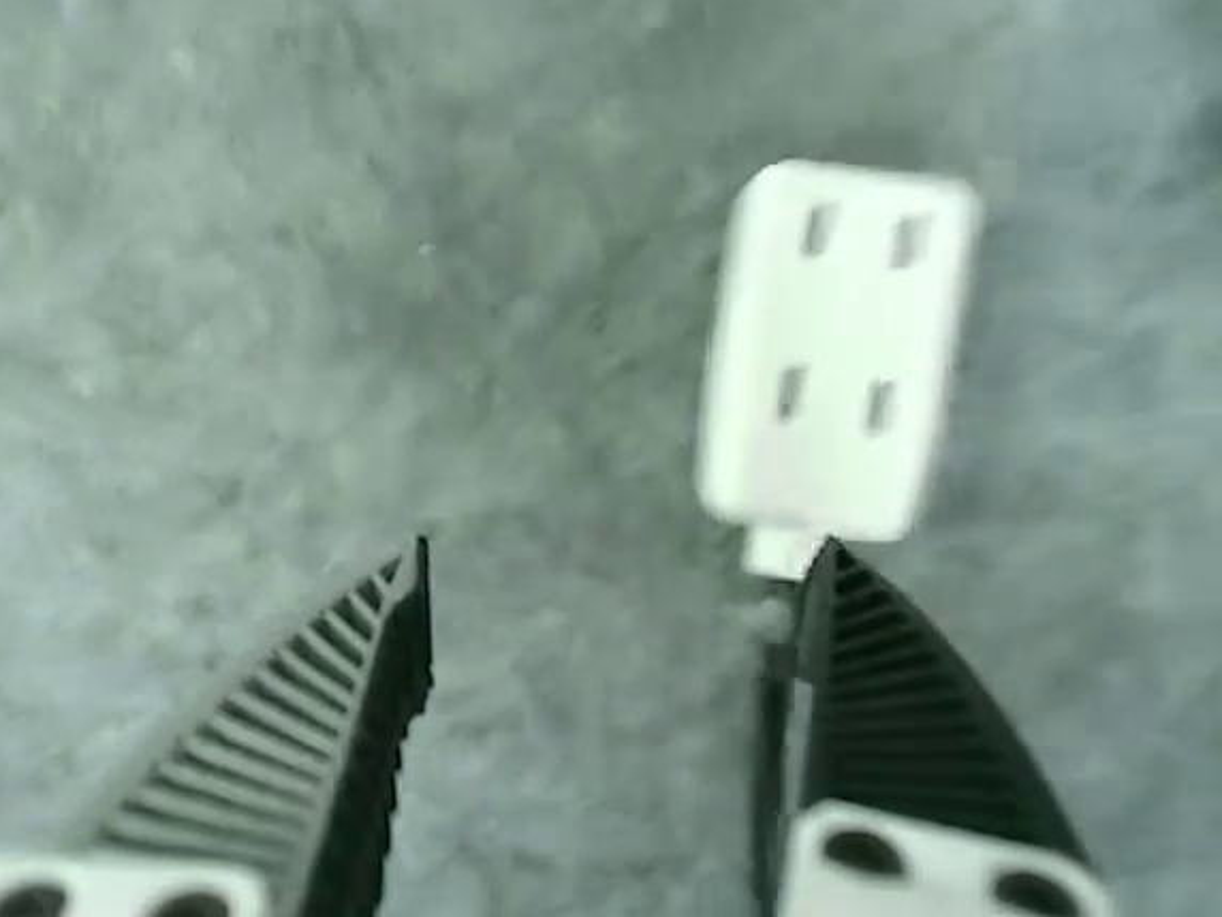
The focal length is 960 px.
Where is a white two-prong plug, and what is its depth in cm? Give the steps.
Pixel: (849, 259)
Edge pixels: (790, 577), (865, 169)
Size in pixels = √((865 − 790)² + (577 − 169)²) = 415 px
Real size ≈ 5.8 cm
Distance from the camera = focal length × real size ÷ size in pixels = 960 × 5.8 ÷ 415 = 13.4 cm
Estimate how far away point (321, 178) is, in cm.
14.7
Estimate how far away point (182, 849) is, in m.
0.075
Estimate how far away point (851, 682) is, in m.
0.101
